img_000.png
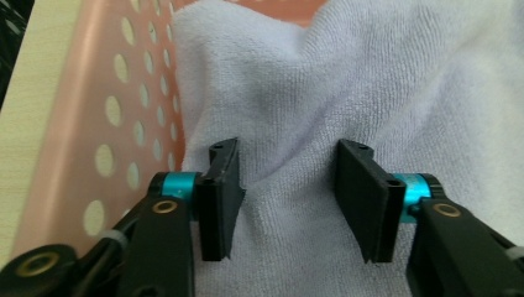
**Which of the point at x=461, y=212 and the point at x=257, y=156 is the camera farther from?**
point at x=257, y=156

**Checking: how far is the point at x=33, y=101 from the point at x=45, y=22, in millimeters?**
70

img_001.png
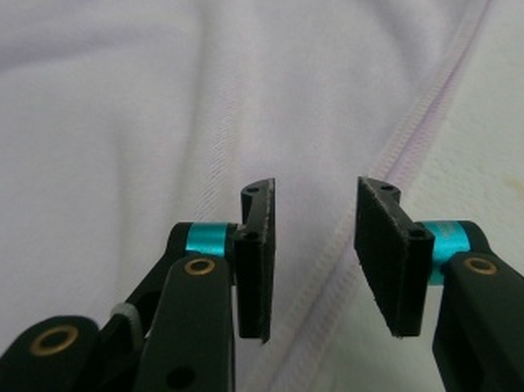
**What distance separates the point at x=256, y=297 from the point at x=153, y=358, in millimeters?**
29

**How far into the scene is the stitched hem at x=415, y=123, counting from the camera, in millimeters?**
156

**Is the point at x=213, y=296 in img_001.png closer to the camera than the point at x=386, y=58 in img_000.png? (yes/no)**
Yes

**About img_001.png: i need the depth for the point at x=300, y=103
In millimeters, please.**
176

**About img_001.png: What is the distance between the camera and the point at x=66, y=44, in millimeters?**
251

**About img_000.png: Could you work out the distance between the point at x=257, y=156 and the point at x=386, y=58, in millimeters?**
77

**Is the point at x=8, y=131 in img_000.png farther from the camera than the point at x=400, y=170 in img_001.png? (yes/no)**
Yes

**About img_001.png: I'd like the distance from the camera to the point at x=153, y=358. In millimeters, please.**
50

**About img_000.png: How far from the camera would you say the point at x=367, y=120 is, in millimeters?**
117

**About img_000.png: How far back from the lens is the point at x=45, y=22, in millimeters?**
205

